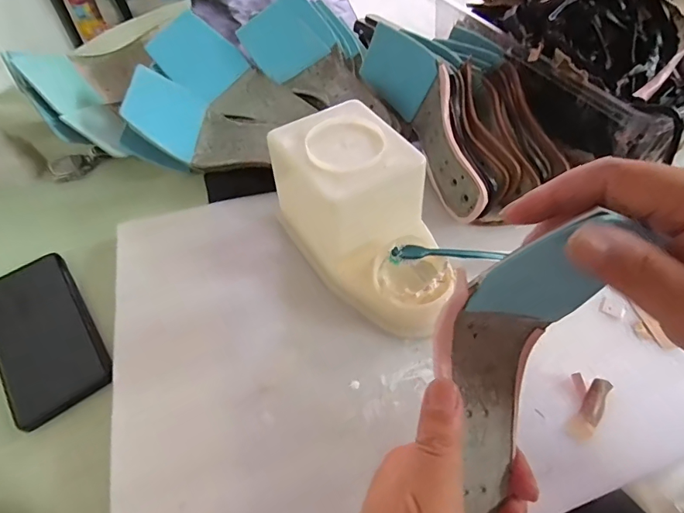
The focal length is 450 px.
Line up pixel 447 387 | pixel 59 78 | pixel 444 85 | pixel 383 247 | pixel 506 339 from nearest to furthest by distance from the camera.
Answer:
pixel 447 387
pixel 506 339
pixel 383 247
pixel 444 85
pixel 59 78

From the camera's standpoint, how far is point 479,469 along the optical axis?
0.223 meters

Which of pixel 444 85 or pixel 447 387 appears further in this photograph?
pixel 444 85

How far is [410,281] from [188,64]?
14.61 inches

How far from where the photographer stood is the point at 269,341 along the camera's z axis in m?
0.392

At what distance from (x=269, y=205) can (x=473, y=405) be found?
1.038 ft

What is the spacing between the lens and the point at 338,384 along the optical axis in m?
0.362

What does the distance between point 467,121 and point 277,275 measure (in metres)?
0.261

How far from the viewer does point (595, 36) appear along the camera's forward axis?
493 mm

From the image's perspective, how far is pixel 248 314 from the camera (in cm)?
40.9

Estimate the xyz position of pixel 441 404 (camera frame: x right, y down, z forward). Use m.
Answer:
(0.047, 0.069, 0.205)

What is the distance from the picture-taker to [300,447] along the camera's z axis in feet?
1.099

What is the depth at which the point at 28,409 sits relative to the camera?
0.387 metres

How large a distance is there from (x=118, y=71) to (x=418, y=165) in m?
0.418

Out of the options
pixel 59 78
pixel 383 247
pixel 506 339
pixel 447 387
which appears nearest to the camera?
pixel 447 387

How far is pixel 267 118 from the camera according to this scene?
532 mm

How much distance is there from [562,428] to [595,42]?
0.437m

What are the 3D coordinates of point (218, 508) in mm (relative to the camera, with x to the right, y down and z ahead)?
(-84, 174, 317)

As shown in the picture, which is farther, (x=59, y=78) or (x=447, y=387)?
(x=59, y=78)

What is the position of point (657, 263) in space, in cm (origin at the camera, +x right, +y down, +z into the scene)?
(12.6, 0.3, 16.8)

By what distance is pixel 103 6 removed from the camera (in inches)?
38.20

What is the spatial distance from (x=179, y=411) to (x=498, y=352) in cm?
25.0

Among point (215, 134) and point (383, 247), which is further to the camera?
point (215, 134)
